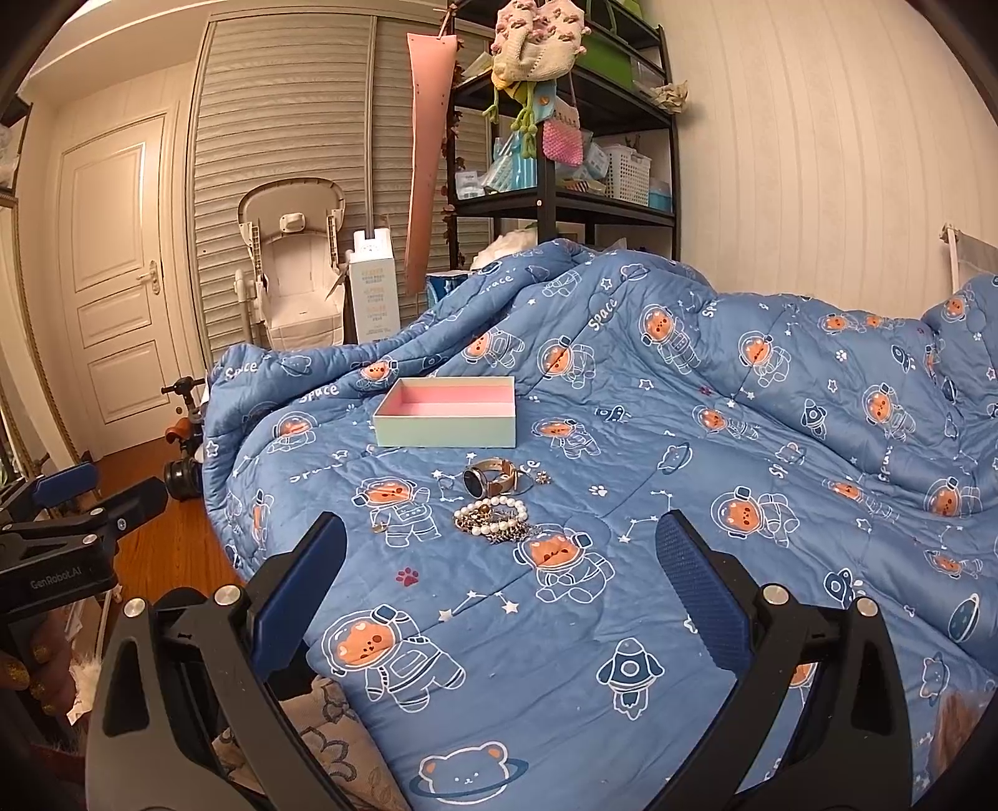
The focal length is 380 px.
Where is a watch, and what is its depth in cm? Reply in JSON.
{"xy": [493, 478], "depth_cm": 46.7}
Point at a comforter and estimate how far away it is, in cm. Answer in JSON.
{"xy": [685, 498], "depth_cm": 40.5}
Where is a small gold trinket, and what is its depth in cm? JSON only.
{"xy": [378, 526], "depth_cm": 37.5}
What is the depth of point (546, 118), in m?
0.774
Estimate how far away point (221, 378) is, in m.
0.553
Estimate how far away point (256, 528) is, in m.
0.422
